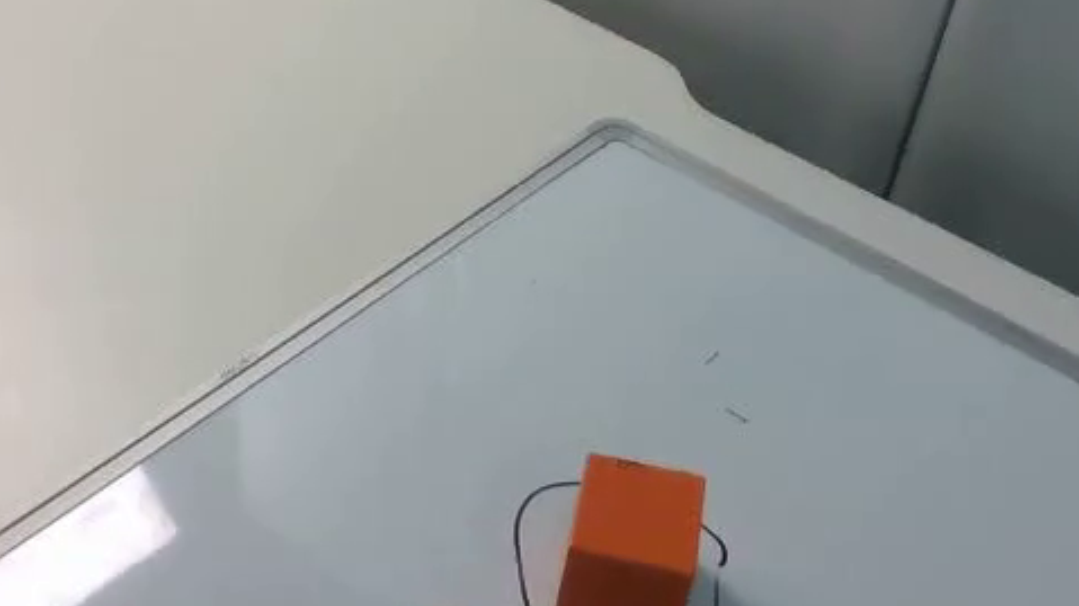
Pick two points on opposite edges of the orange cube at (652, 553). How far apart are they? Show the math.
Actual size ≈ 4.8 cm
Edge pixels: (571, 537), (697, 562)
Apparent size = √((697 − 571)² + (562 − 537)²) = 128 px
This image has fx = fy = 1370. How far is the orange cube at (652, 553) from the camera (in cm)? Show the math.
Distance = focal length × actual size ÷ apparent size = 1370 × 4.8 ÷ 128 = 51.4 cm
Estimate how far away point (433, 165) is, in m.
0.784
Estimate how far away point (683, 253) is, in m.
0.733
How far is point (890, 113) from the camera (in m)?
0.839
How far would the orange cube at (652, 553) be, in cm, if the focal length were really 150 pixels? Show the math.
Distance = focal length × actual size ÷ apparent size = 150 × 4.8 ÷ 128 = 5.6 cm
